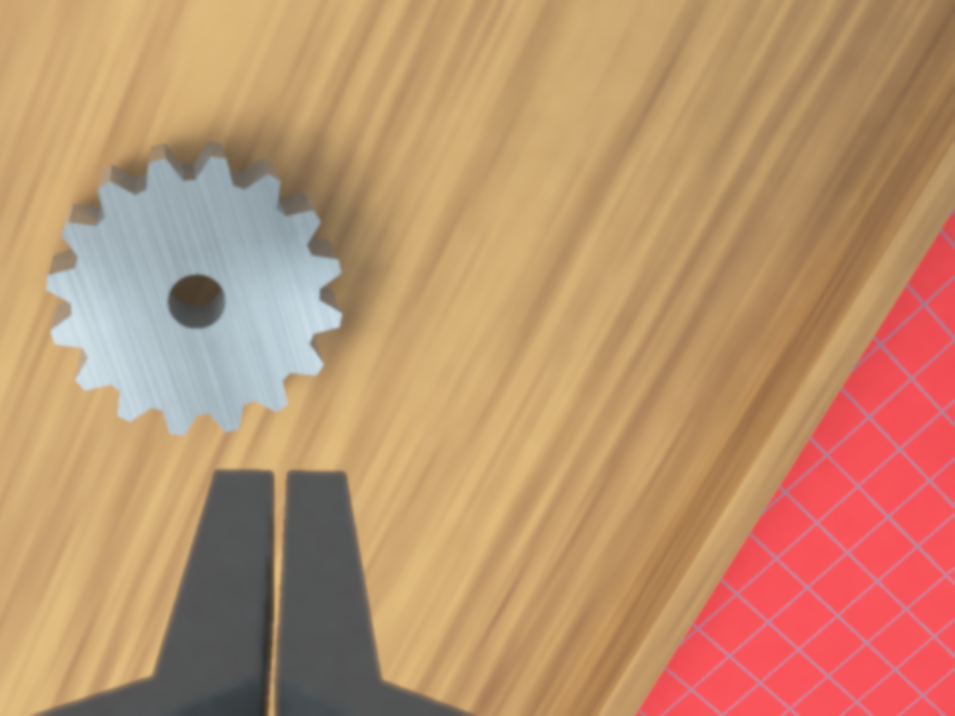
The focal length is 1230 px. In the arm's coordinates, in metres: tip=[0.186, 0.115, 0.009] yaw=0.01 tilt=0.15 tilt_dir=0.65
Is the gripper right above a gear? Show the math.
Gear: at (170, 245)
Spot straight below the gripper: (242, 335)
Error right in the image ~ -0.009 m
Error up in the image ~ 0.012 m
Image right, in the arm's axes = (cos(yaw), sin(yaw)) = (cos(0.01), sin(0.01)) = (1.000, 0.010)
Image up, in the arm's axes = (-sin(yaw), cos(yaw)) = (-0.010, 1.000)
Move = error right * image right + error up * image up = -0.009 * (1.000, 0.010) + 0.012 * (-0.010, 1.000) = (-0.009, 0.012) m
Target = tip + move = (0.186, 0.115) + (-0.009, 0.012) = (0.177, 0.127) m
Distance to move = sqrt((-0.009)**2 + 0.012**2) = 0.015 m
Lined up (within 0.02 m)? 0.015 < 0.02, so yes
